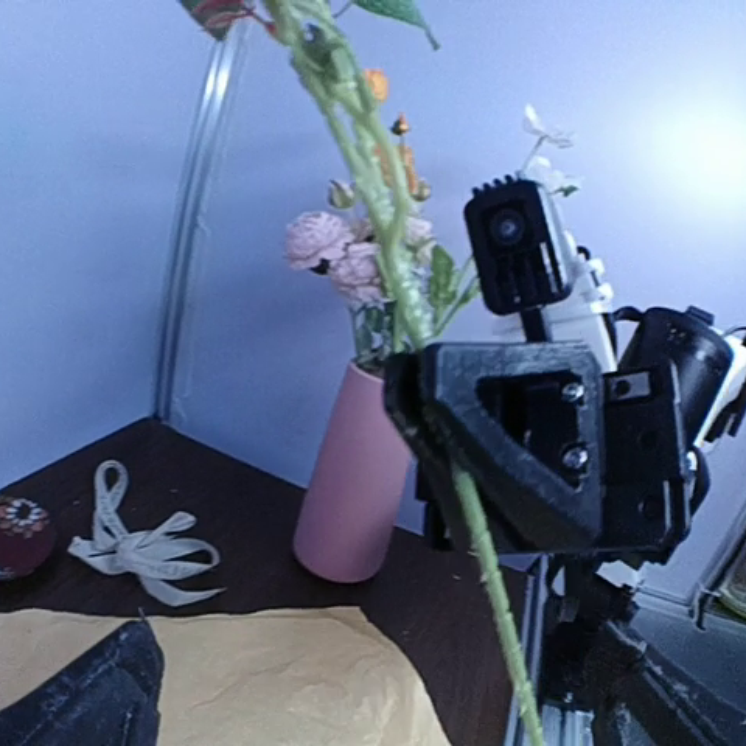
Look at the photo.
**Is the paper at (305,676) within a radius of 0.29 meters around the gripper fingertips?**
No

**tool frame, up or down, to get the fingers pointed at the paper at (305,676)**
Down

